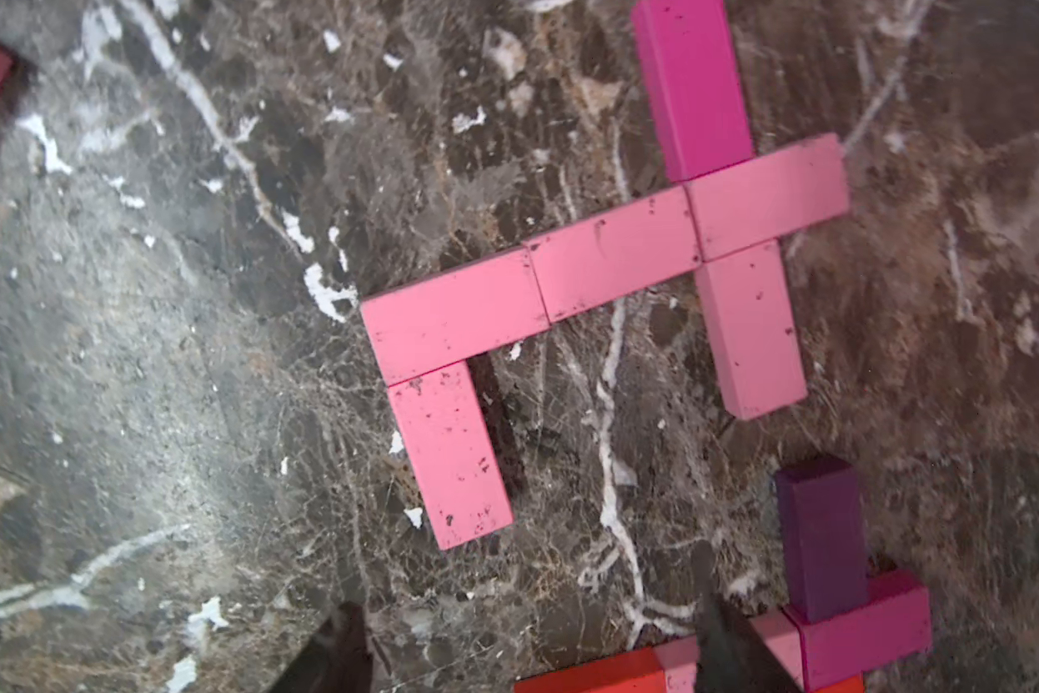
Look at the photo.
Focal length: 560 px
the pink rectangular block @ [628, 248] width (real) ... 3cm
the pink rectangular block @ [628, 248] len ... 6cm
